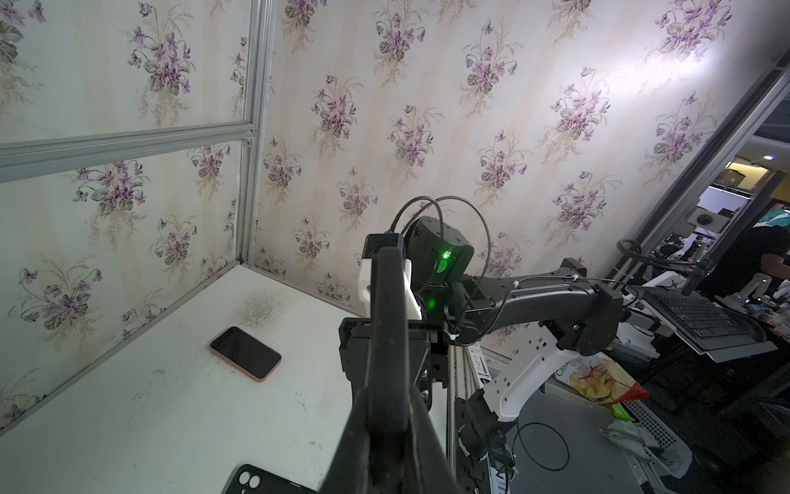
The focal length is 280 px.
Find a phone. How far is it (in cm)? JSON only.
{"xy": [234, 345], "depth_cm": 63.9}
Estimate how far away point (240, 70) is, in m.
0.675
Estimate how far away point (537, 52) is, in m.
0.606
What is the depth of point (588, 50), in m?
0.586
